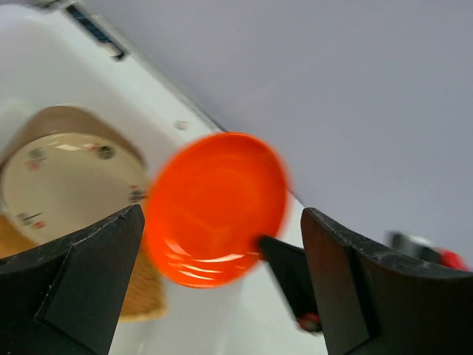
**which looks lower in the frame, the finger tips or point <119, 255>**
point <119, 255>

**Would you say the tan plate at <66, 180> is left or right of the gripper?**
left

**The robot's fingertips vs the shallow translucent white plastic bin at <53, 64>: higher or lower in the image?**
lower

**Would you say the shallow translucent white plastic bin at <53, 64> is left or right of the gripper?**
left

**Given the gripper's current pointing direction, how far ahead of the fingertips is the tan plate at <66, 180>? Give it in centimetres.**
11.6 cm

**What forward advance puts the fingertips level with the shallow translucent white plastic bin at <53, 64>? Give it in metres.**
0.311 m

